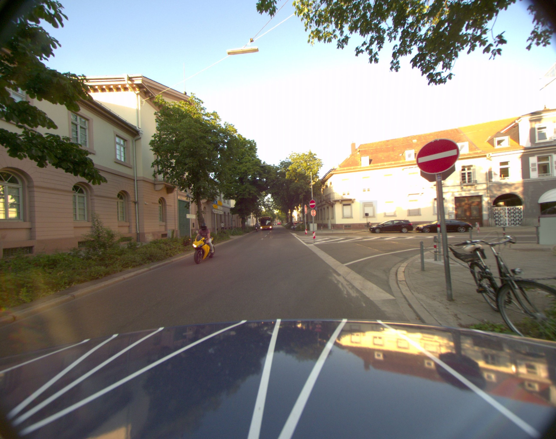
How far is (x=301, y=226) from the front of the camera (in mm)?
30845

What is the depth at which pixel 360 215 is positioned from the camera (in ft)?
89.4

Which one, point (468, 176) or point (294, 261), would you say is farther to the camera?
point (468, 176)

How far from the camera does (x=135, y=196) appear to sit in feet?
52.6

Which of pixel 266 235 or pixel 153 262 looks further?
pixel 266 235

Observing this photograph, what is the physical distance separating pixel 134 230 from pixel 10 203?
7.04 metres

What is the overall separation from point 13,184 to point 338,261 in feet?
54.5

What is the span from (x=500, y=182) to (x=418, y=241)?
57.6 ft

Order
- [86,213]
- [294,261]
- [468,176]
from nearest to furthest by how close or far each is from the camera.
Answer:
[294,261], [86,213], [468,176]

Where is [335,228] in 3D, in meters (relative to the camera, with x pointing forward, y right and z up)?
(28.70, 8.34, -1.03)

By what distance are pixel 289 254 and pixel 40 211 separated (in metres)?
12.5

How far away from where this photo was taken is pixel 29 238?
9.41m

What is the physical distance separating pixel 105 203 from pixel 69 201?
2.26 metres

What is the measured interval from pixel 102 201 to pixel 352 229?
1050 inches

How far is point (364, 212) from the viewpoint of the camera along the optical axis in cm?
2718

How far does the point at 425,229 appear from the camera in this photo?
20623 millimetres

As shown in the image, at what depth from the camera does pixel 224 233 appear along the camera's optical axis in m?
21.4

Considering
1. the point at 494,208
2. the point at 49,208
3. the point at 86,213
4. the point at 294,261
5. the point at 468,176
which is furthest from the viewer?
the point at 468,176

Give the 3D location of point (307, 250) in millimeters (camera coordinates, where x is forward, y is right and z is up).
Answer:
(11046, 1577, -1628)

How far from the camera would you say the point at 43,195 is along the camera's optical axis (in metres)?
9.84

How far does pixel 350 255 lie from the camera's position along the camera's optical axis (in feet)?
29.9

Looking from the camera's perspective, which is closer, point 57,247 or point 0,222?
point 0,222

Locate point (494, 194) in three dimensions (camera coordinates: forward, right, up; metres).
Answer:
(21.97, 24.23, 3.03)
